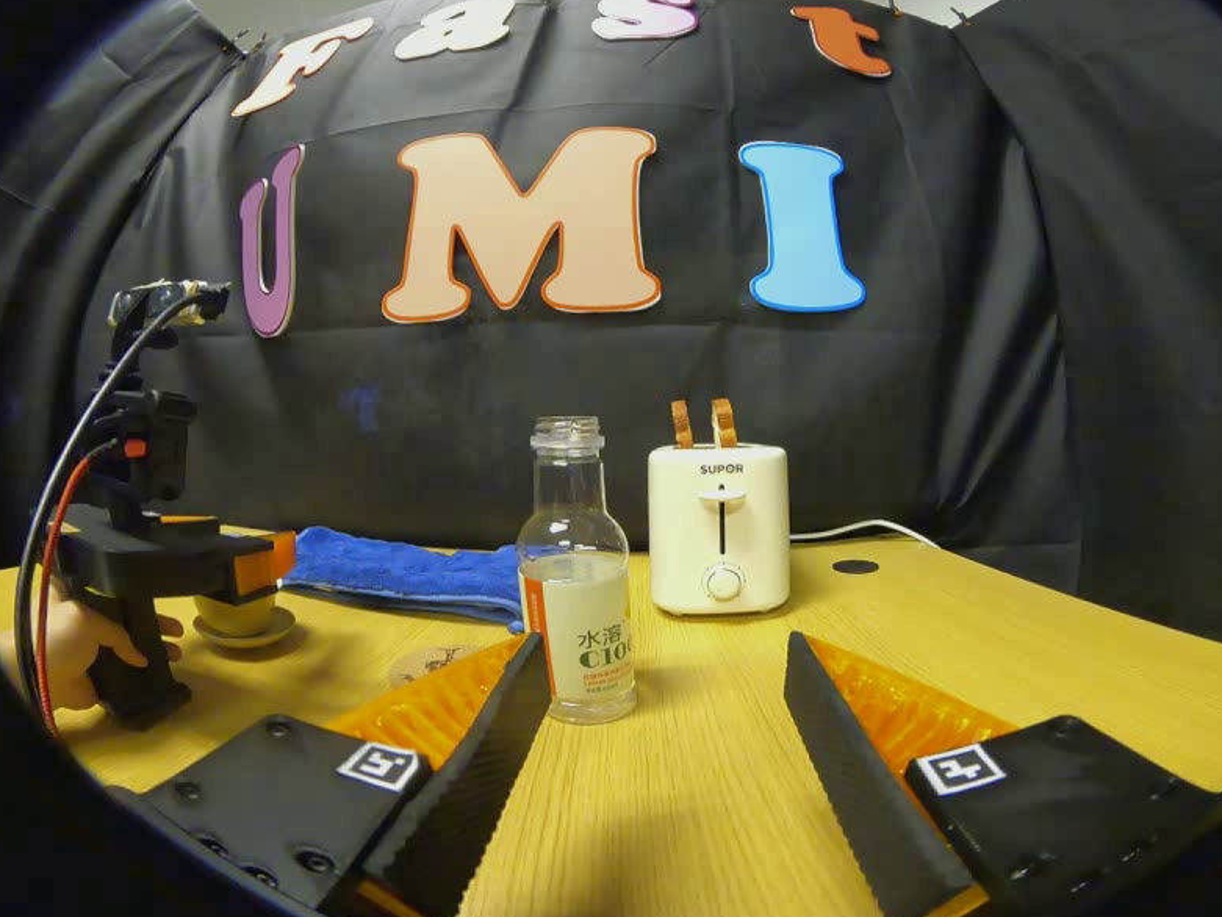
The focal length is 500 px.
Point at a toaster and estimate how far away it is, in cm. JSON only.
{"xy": [717, 487], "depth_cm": 43.7}
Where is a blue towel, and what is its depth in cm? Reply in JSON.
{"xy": [418, 581], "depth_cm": 41.4}
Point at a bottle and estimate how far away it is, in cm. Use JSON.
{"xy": [571, 537], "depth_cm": 26.6}
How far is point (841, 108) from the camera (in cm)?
71.0
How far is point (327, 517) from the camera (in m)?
0.624
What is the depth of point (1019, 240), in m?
0.694
